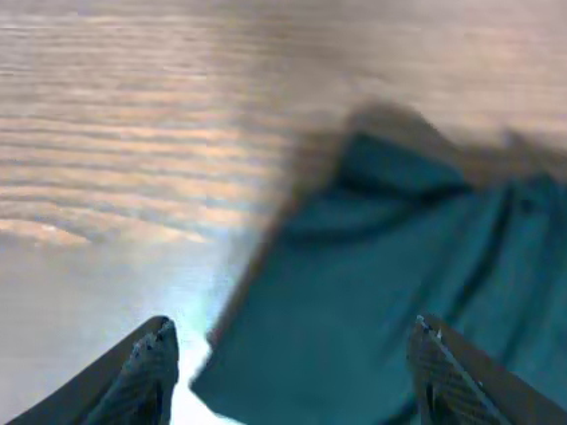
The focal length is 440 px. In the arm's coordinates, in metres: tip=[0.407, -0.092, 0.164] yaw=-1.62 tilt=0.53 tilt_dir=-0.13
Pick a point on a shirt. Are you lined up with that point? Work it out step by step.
Shirt: at (468, 276)
Going straight down, the gripper lands at: (280, 262)
Offset right in the image ≈ 0.097 m
Offset up in the image ≈ -0.003 m
Image right, in the arm's axes = (cos(yaw), sin(yaw)) = (cos(-1.62), sin(-1.62)) = (-0.049, -0.999)
Image up, in the arm's axes = (-sin(yaw), cos(yaw)) = (0.999, -0.049)
Move = offset right * image right + offset up * image up = 0.097 * (-0.049, -0.999) + (-0.003) * (0.999, -0.049) = (-0.008, -0.097) m
Goal = tip + move = (0.407, -0.092) + (-0.008, -0.097) = (0.399, -0.189) m
Length of the move = sqrt((-0.008)^2 + (-0.097)^2) = 0.097 m
Lined up (within 0.02 m)? 0.097 >= 0.02, so no
